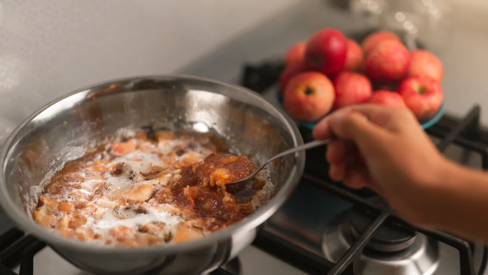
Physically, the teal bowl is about 22.4 centimeters in length.
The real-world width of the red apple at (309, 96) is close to 7.2 centimeters.
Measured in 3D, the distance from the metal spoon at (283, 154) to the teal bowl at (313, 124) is 23.1 centimeters.
